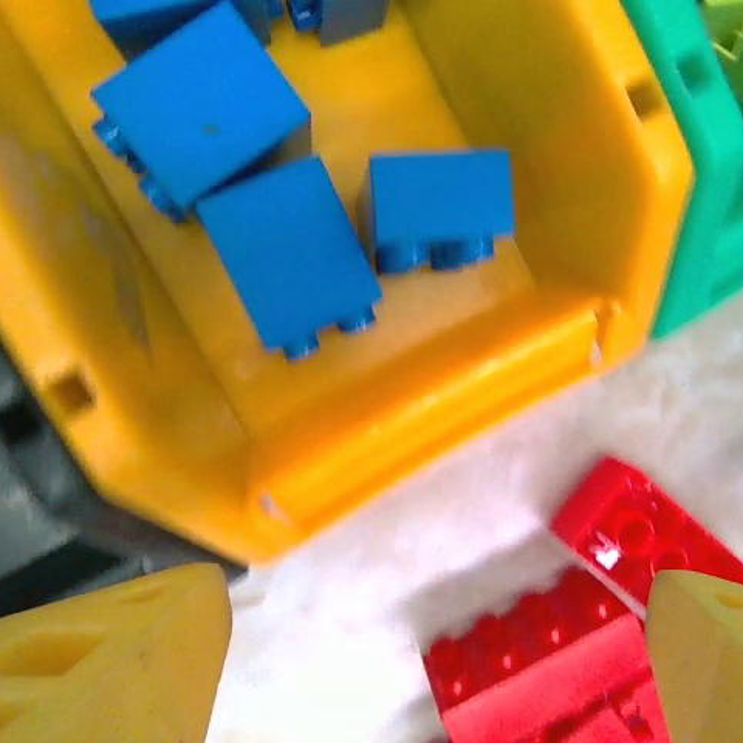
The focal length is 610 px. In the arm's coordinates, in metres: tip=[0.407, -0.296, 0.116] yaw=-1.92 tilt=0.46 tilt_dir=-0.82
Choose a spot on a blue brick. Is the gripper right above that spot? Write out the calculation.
Blue brick: at (202, 109)
Spot straight below the gripper: (384, 499)
Gap right in the picture ≈ -0.042 m
Gap up in the picture ≈ 0.093 m
Picture right, in the arm's axes = (cos(yaw), sin(yaw)) = (cos(-1.92), sin(-1.92)) = (-0.342, -0.940)
Picture up, in the arm's axes = (-sin(yaw), cos(yaw)) = (0.940, -0.342)
Move = gap right · picture right + gap up · picture up = -0.042 · (-0.342, -0.940) + 0.093 · (0.940, -0.342) = (0.102, 0.008) m
New position = tip + move = (0.407, -0.296) + (0.102, 0.008) = (0.509, -0.288) m
Length of the move = √(0.102² + 0.008²) = 0.102 m
Lined up (within 0.02 m)? 0.102 ≥ 0.02, so no
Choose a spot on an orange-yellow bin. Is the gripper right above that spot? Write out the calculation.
Orange-yellow bin: at (239, 448)
Spot straight below the gripper: (384, 499)
Gap right in the picture ≈ -0.036 m
Gap up in the picture ≈ 0.012 m
Picture right, in the arm's axes = (cos(yaw), sin(yaw)) = (cos(-1.92), sin(-1.92)) = (-0.342, -0.940)
Picture up, in the arm's axes = (-sin(yaw), cos(yaw)) = (0.940, -0.342)
Move = gap right · picture right + gap up · picture up = -0.036 · (-0.342, -0.940) + 0.012 · (0.940, -0.342) = (0.024, 0.030) m
New position = tip + move = (0.407, -0.296) + (0.024, 0.030) = (0.431, -0.266) m
Length of the move = √(0.024² + 0.030²) = 0.038 m
Lined up (within 0.02 m)? 0.038 ≥ 0.02, so no
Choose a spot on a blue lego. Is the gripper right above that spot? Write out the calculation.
Blue lego: at (284, 239)
Spot straight below the gripper: (384, 499)
Gap right in the picture ≈ -0.025 m
Gap up in the picture ≈ 0.064 m
Picture right, in the arm's axes = (cos(yaw), sin(yaw)) = (cos(-1.92), sin(-1.92)) = (-0.342, -0.940)
Picture up, in the arm's axes = (-sin(yaw), cos(yaw)) = (0.940, -0.342)
Move = gap right · picture right + gap up · picture up = -0.025 · (-0.342, -0.940) + 0.064 · (0.940, -0.342) = (0.069, 0.002) m
New position = tip + move = (0.407, -0.296) + (0.069, 0.002) = (0.476, -0.294) m
Length of the move = √(0.069² + 0.002²) = 0.069 m
Lined up (within 0.02 m)? 0.069 ≥ 0.02, so no
